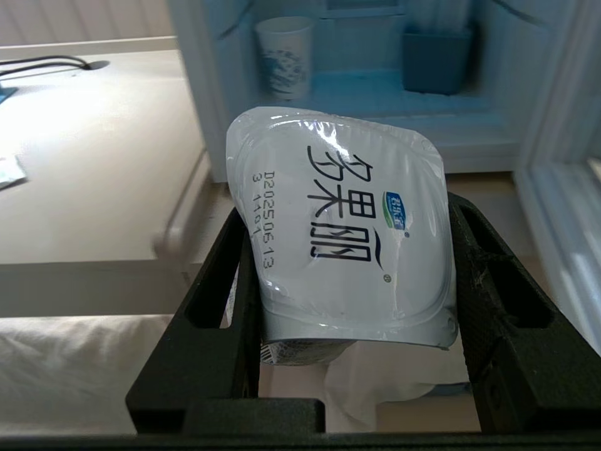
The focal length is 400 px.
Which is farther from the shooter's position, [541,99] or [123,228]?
[123,228]

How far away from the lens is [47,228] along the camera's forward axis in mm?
473

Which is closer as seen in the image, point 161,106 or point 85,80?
point 161,106

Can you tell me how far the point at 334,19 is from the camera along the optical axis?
555 millimetres

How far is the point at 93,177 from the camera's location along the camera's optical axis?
0.548 metres

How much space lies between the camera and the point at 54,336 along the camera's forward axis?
2.489ft

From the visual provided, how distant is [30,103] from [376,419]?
0.870 m

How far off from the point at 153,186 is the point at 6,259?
0.170m

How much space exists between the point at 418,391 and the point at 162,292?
52.1 centimetres

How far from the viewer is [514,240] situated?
0.394 meters

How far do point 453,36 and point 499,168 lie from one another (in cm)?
16.7

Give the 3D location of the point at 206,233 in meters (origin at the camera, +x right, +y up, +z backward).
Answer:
(-0.099, -0.009, -0.437)

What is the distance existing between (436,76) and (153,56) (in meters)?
0.674

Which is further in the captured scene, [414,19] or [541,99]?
[414,19]

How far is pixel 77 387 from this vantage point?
30.36 inches

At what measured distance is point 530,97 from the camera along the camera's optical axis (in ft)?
1.284

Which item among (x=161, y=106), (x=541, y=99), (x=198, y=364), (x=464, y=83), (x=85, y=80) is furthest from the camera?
(x=85, y=80)

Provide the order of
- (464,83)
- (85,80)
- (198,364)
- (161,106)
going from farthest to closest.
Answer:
(85,80), (161,106), (464,83), (198,364)

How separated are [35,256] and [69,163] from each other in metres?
0.191

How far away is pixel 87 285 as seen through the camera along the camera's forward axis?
0.451 metres

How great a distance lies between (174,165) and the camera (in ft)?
1.811

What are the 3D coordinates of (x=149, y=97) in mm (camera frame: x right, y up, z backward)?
(-269, 230, -743)

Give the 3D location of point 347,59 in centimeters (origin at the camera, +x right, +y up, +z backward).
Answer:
(6.9, 24.3, -59.2)
